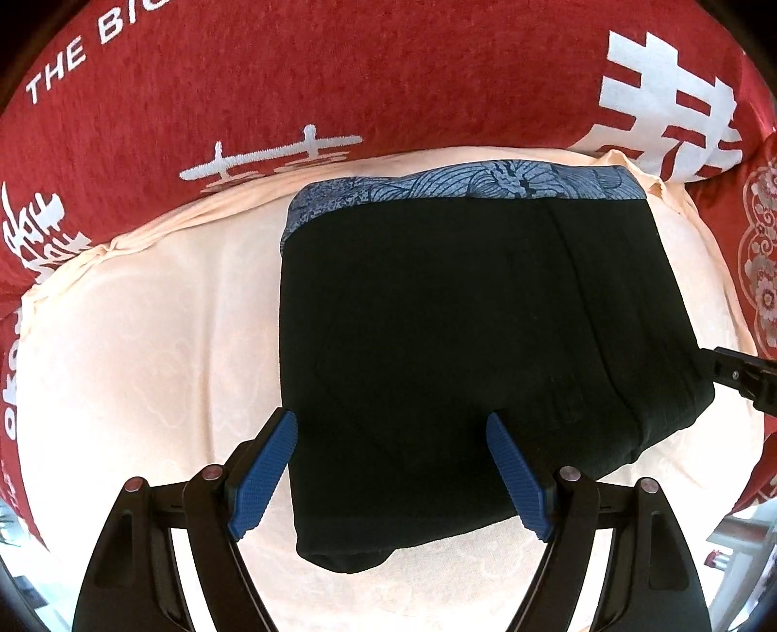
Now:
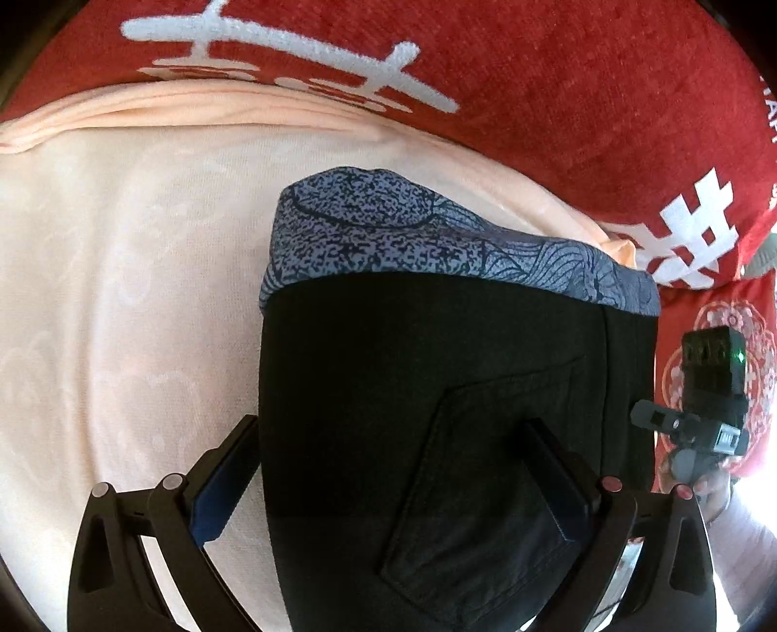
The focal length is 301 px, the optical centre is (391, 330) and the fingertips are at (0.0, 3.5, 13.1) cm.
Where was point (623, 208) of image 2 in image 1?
[561, 122]
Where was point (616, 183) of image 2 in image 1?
[530, 108]
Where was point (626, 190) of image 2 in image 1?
[546, 106]
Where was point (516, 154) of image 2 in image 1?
[432, 138]
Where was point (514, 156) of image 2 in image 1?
[434, 140]
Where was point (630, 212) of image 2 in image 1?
[573, 122]
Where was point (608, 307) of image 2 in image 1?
[550, 199]
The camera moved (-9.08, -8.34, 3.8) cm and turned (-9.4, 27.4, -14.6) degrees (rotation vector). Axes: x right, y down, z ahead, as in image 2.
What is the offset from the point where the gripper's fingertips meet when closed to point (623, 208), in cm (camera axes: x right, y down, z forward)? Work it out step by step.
Match in image 1: (561, 122)
Lens distortion: large, but it mostly cancels out here
With the camera's turn undone = (561, 122) rotated by (9.4, -27.4, 14.6) degrees = (459, 117)
Disparity in x = 459 - 623 = -164 px
Pixels from centre = 459 - 391 = 68 px
Depth = (focal length · move right - pixels from centre · move ahead) / disparity = (301 · (-9.08) - 68 · 3.8) / (-164) = (-2733.08 - 258.4) / (-164) = -2991.48 / (-164) = 18.2 cm
Right of the camera ≈ 19.7 cm
Down from the camera ≈ -10.3 cm
From the fingertips = (right, down, depth) - fingertips = (19.7, -10.3, 18.2) - (0.0, 3.5, 13.1) = (19.7, -13.8, 5.1) cm
Would closing now pinch that exact spot? no
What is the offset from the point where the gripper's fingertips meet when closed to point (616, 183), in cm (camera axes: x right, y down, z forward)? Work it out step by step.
Match in image 1: (530, 108)
Lens distortion: too large to triangulate
Depth ≈ 15.0 cm
Right of the camera ≈ 16.0 cm
Down from the camera ≈ -10.5 cm
From the fingertips = (right, down, depth) - fingertips = (16.0, -10.5, 15.0) - (0.0, 3.5, 13.1) = (16.0, -14.0, 1.9) cm
Would closing now pinch that exact spot? no
